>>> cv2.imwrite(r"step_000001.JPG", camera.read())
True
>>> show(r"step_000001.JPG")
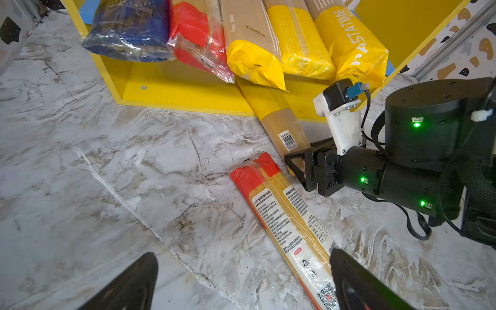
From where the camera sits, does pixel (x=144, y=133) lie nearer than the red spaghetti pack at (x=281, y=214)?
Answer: nope
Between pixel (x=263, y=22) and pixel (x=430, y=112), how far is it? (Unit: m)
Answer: 0.205 metres
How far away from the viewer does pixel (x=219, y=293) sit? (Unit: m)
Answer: 0.233 metres
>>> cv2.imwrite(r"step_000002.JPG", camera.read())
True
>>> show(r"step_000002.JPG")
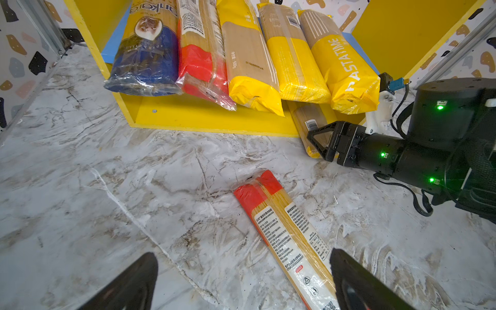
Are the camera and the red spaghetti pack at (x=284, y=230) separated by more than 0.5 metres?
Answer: nope
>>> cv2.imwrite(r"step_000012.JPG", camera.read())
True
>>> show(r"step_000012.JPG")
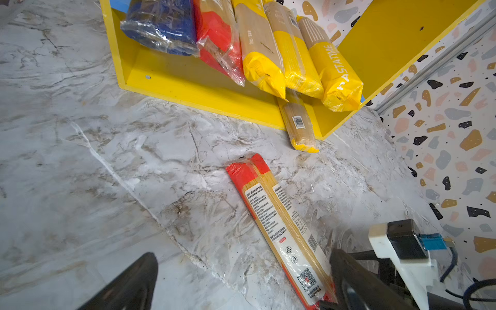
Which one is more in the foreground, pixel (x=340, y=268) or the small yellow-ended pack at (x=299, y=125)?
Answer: pixel (x=340, y=268)
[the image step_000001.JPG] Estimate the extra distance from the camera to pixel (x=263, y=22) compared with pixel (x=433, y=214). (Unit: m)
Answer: 0.058 metres
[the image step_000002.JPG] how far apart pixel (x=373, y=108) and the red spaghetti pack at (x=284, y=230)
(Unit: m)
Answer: 0.218 metres
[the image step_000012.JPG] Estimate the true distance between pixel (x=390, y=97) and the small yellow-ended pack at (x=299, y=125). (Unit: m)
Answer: 0.635 metres
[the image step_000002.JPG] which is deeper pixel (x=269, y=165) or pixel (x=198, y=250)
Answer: pixel (x=269, y=165)
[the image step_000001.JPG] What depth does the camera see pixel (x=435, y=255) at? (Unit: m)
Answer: 0.325 metres
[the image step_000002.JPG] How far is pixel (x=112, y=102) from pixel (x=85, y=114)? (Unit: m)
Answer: 0.054 metres
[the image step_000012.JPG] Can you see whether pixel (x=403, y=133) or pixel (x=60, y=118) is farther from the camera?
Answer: pixel (x=403, y=133)
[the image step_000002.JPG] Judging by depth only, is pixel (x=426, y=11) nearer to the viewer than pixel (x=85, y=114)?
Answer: yep
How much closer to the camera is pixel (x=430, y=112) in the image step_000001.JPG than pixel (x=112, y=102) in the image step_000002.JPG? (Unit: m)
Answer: 0.245 metres
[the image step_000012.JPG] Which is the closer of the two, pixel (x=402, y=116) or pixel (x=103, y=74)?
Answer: pixel (x=103, y=74)
